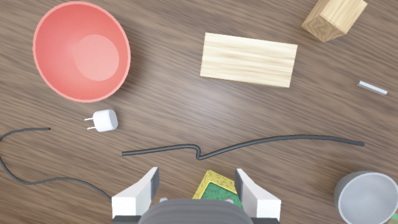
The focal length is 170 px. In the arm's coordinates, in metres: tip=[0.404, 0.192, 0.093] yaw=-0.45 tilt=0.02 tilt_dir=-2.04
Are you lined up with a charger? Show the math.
Charger: pixel (104, 120)
Going straight down, the gripper lands at: (197, 140)
Gap right in the image ≈ -0.124 m
Gap up in the image ≈ 0.033 m
Image right, in the arm's axes = (cos(yaw), sin(yaw)) = (cos(-0.45), sin(-0.45)) = (0.900, -0.435)
Image up, in the arm's axes = (-sin(yaw), cos(yaw)) = (0.435, 0.900)
Move = gap right * image right + gap up * image up = -0.124 * (0.900, -0.435) + 0.033 * (0.435, 0.900) = (-0.097, 0.084) m
New position = tip + move = (0.404, 0.192) + (-0.097, 0.084) = (0.307, 0.276) m
Distance to move = sqrt((-0.097)^2 + 0.084^2) = 0.128 m
Lined up (within 0.02 m)? 0.128 >= 0.02, so no
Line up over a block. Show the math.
Block: pixel (247, 60)
Going straight down, the gripper lands at: (197, 140)
Gap right in the image ≈ 0.058 m
Gap up in the image ≈ 0.110 m
Image right, in the arm's axes = (cos(yaw), sin(yaw)) = (cos(-0.45), sin(-0.45)) = (0.900, -0.435)
Image up, in the arm's axes = (-sin(yaw), cos(yaw)) = (0.435, 0.900)
Move = gap right * image right + gap up * image up = 0.058 * (0.900, -0.435) + 0.110 * (0.435, 0.900) = (0.100, 0.074) m
New position = tip + move = (0.404, 0.192) + (0.100, 0.074) = (0.504, 0.266) m
Distance to move = sqrt(0.100^2 + 0.074^2) = 0.124 m
Lined up before moving (within 0.02 m)? 0.124 >= 0.02, so no
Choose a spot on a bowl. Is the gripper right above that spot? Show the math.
Bowl: pixel (81, 52)
Going straight down, the gripper lands at: (197, 140)
Gap right in the image ≈ -0.160 m
Gap up in the image ≈ 0.124 m
Image right, in the arm's axes = (cos(yaw), sin(yaw)) = (cos(-0.45), sin(-0.45)) = (0.900, -0.435)
Image up, in the arm's axes = (-sin(yaw), cos(yaw)) = (0.435, 0.900)
Move = gap right * image right + gap up * image up = -0.160 * (0.900, -0.435) + 0.124 * (0.435, 0.900) = (-0.090, 0.181) m
New position = tip + move = (0.404, 0.192) + (-0.090, 0.181) = (0.314, 0.373) m
Distance to move = sqrt((-0.090)^2 + 0.181^2) = 0.202 m
Lined up (within 0.02 m)? 0.202 >= 0.02, so no
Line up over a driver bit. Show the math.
Driver bit: pixel (371, 87)
Going straight down, the gripper lands at: (197, 140)
Gap right in the image ≈ 0.239 m
Gap up in the image ≈ 0.081 m
Image right, in the arm's axes = (cos(yaw), sin(yaw)) = (cos(-0.45), sin(-0.45)) = (0.900, -0.435)
Image up, in the arm's axes = (-sin(yaw), cos(yaw)) = (0.435, 0.900)
Move = gap right * image right + gap up * image up = 0.239 * (0.900, -0.435) + 0.081 * (0.435, 0.900) = (0.250, -0.031) m
New position = tip + move = (0.404, 0.192) + (0.250, -0.031) = (0.654, 0.161) m
Distance to move = sqrt(0.250^2 + (-0.031)^2) = 0.252 m
Lined up before moving (within 0.02 m)? 0.252 >= 0.02, so no
